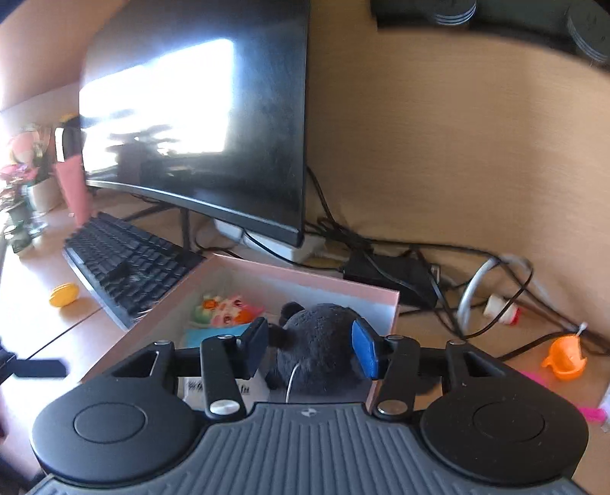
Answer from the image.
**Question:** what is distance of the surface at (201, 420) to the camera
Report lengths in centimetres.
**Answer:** roughly 5.3 cm

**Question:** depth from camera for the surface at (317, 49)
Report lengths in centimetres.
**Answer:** roughly 27.7 cm

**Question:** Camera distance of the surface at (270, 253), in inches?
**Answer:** roughly 14.3 in

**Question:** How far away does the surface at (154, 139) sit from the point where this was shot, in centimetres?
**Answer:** roughly 33.8 cm

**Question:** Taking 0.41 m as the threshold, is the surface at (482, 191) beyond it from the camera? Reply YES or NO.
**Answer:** NO

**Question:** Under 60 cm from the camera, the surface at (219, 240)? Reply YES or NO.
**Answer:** YES

